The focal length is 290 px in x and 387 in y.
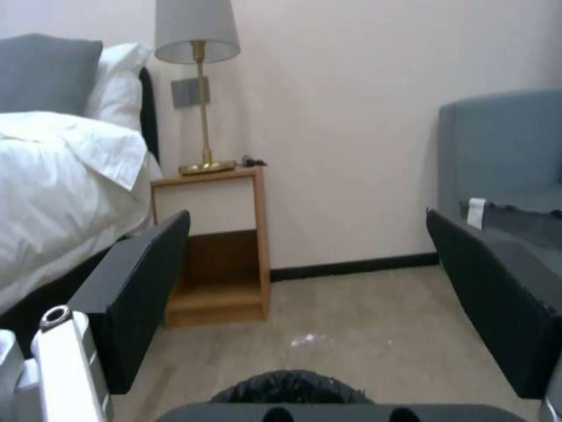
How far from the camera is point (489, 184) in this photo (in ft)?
3.830

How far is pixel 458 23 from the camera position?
1270mm

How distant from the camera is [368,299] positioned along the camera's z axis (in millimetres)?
1174

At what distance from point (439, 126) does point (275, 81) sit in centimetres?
76.8

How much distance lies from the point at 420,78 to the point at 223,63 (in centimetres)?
89.8

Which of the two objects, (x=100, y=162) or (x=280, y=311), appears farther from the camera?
(x=280, y=311)

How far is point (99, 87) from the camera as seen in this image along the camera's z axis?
3.640ft

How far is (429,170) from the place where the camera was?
1.353 m

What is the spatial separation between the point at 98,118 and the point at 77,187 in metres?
0.483

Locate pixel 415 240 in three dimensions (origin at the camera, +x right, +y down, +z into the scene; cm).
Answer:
(65.0, 9.9, 139.7)

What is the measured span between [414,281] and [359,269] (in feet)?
0.833

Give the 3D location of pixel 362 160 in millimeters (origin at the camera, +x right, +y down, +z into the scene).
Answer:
(374, -186, 1353)

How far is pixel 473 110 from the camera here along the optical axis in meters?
1.164

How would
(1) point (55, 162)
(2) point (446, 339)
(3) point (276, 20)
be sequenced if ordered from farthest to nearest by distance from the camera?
(3) point (276, 20), (2) point (446, 339), (1) point (55, 162)

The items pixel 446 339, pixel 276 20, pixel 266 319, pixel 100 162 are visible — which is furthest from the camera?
pixel 276 20

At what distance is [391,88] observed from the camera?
4.298 feet

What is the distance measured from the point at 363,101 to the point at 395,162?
0.863ft

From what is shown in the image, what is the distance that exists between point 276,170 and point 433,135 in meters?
0.746

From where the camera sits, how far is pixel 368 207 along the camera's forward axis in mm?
1379

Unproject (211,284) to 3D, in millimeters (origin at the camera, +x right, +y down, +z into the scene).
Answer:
(-317, 235, 1270)

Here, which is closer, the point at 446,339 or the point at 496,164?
the point at 446,339

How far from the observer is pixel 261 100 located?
4.351ft
